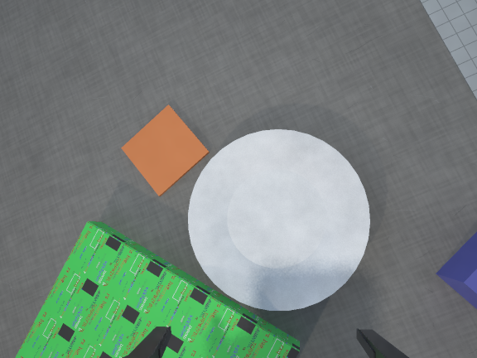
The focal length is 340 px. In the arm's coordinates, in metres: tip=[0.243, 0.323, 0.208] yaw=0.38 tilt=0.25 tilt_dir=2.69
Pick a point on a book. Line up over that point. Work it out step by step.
Book: at (134, 301)
Spot straight below the gripper: (283, 279)
Offset right in the image ≈ -0.142 m
Offset up in the image ≈ -0.023 m
Image right, in the arm's axes = (cos(yaw), sin(yaw)) = (cos(0.38), sin(0.38)) = (0.929, 0.371)
Image up, in the arm's axes = (-sin(yaw), cos(yaw)) = (-0.371, 0.929)
Move = offset right × image right + offset up × image up = -0.142 × (0.929, 0.371) + (-0.023) × (-0.371, 0.929) = (-0.123, -0.074) m
Goal = tip + move = (0.243, 0.323) + (-0.123, -0.074) = (0.120, 0.249) m
Length of the move = √((-0.123)² + (-0.074)²) = 0.144 m
Already lined up (within 0.02 m)? 0.144 ≥ 0.02, so no
